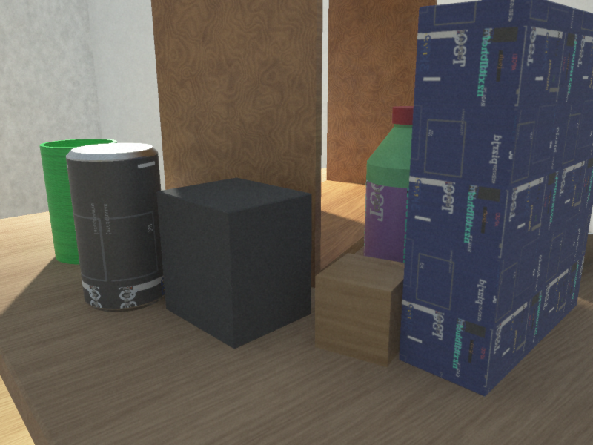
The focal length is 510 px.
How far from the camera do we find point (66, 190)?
18.59 inches

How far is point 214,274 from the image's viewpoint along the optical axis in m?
0.335

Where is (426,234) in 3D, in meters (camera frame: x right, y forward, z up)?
(0.074, 0.290, -0.007)

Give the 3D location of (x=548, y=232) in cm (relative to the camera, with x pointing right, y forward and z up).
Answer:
(15.4, 31.1, -0.6)

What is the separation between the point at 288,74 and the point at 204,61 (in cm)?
8.0

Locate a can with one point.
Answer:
(117,224)

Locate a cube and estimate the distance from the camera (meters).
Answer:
[360,308], 0.315 meters

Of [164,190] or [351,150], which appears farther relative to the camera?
[351,150]

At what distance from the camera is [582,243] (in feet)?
1.231

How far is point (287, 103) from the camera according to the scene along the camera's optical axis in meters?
0.403

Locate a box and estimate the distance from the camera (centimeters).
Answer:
[236, 256], 32.2 centimeters

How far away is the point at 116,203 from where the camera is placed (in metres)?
0.365

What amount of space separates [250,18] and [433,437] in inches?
12.65

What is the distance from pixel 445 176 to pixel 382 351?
0.115 m

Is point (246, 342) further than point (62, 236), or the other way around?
point (62, 236)

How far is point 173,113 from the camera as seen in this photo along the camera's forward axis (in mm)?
457

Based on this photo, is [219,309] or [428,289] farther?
[219,309]

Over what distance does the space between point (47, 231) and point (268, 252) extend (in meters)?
0.374

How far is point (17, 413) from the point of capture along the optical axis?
1544mm

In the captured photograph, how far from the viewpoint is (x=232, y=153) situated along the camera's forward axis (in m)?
0.439
